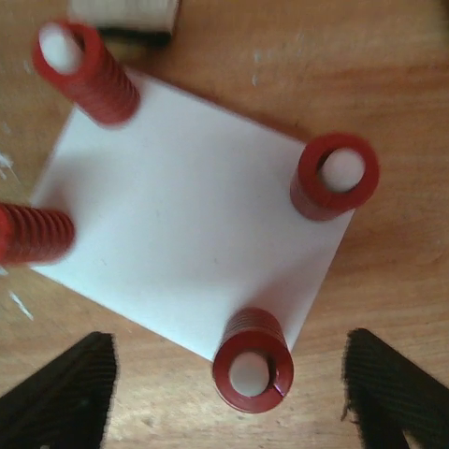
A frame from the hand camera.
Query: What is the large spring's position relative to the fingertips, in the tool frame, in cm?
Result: right 0.7, down 2.9 and forward 2.0
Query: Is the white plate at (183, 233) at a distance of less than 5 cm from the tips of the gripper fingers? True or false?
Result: false
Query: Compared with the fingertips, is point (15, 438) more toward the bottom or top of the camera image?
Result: bottom
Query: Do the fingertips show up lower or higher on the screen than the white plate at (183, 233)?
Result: lower
